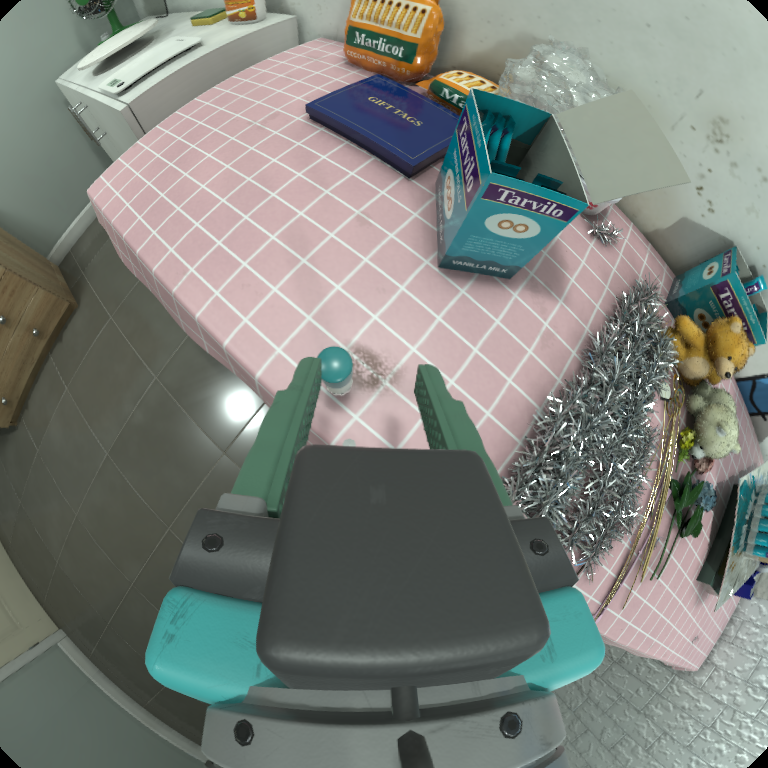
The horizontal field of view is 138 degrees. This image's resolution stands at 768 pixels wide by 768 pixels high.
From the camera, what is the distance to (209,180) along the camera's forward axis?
31.8 centimetres

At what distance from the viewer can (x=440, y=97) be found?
13.33 inches

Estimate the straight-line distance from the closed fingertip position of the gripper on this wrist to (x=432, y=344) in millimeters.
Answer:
162

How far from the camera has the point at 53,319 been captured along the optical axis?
845mm

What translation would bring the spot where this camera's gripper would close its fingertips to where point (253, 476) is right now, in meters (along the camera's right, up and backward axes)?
(-0.029, -0.031, 0.087)

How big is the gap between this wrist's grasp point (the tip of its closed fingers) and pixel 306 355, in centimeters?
15.1

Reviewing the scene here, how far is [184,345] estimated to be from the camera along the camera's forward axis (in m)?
1.010

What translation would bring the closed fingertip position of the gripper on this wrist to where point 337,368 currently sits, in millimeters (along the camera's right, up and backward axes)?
(-22, 5, -37)

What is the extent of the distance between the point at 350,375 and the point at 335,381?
0.61 inches

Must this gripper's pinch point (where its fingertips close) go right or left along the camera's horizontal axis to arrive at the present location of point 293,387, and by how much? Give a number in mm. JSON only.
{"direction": "left", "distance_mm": 30}

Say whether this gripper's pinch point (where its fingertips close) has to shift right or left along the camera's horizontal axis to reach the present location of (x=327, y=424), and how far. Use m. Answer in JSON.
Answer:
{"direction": "left", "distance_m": 0.045}

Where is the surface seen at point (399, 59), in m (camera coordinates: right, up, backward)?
(0.025, 0.526, -0.324)

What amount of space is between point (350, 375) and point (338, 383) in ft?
0.037

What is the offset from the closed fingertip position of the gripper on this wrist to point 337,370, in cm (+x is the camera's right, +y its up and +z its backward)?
(-2.2, 0.4, -3.7)

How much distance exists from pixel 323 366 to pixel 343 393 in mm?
82

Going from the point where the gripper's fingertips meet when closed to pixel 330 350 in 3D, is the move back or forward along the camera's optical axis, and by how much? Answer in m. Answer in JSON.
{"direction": "forward", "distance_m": 0.038}

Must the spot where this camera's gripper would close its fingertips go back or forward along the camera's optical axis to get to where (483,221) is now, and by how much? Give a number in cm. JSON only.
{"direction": "forward", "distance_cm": 6.8}

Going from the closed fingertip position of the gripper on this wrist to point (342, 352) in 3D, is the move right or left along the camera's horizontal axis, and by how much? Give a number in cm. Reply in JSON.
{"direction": "left", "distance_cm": 1.9}

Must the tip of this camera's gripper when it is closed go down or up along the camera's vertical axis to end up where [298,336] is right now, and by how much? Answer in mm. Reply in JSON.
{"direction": "up", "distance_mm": 42}

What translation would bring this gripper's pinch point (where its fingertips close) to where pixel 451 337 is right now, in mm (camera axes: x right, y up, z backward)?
(77, 43, -151)
